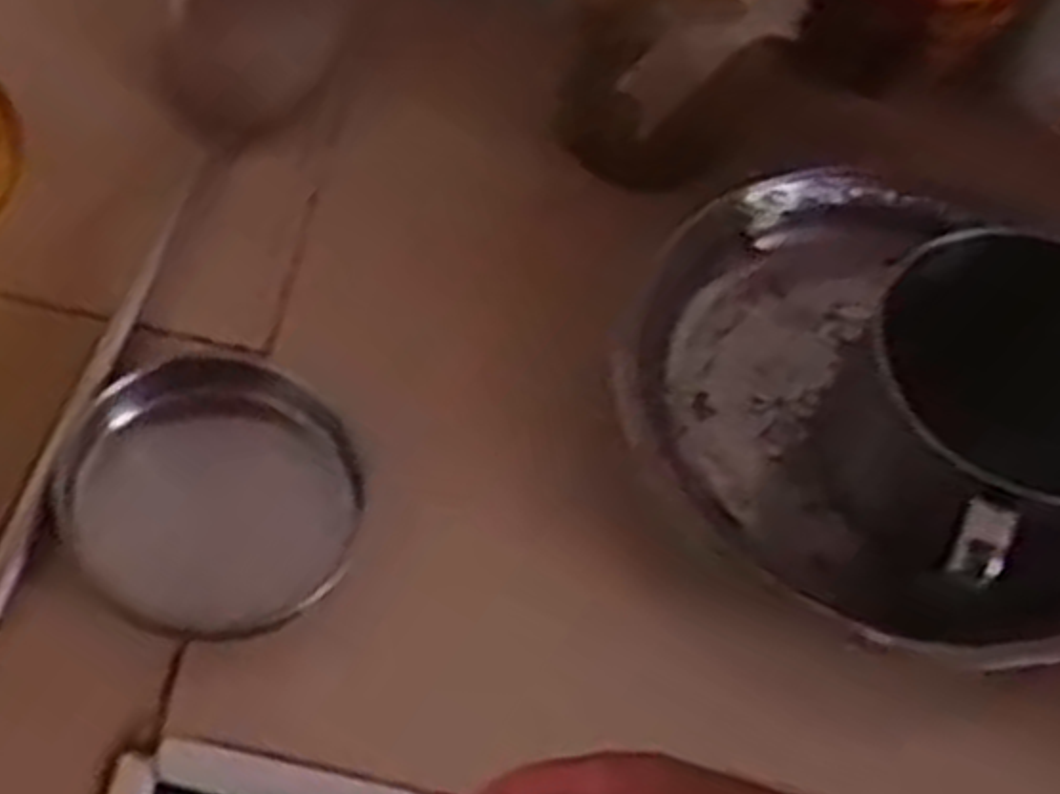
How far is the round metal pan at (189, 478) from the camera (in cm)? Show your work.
Opposite edges: (49, 496), (365, 496)
Real span: about 14.0 cm
Span in pixels = 365 - 49 = 316 px
Focal length: about 1530 px
Depth = focal length * real span / span in pixels = 1530 * 14.0 / 316 = 67.8 cm
